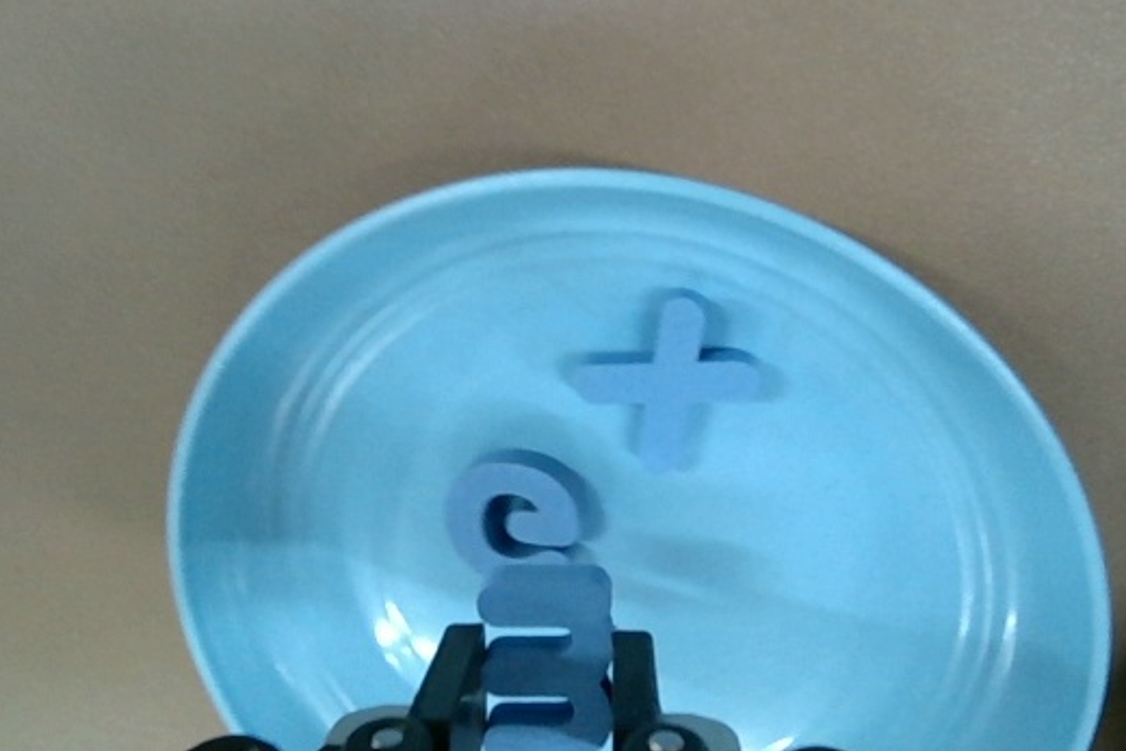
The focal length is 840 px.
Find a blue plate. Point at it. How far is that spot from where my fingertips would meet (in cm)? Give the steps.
Where the fingertips would meet: pixel (547, 703), depth ~ 16.4 cm
Blue plate: pixel (860, 572), depth ~ 18.1 cm
Ahead = object depth - fingertip depth = 18.1 - 16.4 = 1.7 cm
Right of the fingertips ~ 6.7 cm
Down from the fingertips ~ -2.2 cm
Straight-line distance = sqrt(ahead**2 + right**2 + down**2) = sqrt(1.7**2 + 6.7**2 + (-2.2)**2) = 7.3 cm
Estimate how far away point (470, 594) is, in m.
0.20
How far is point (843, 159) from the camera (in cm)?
15.8
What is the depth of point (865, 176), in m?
0.16
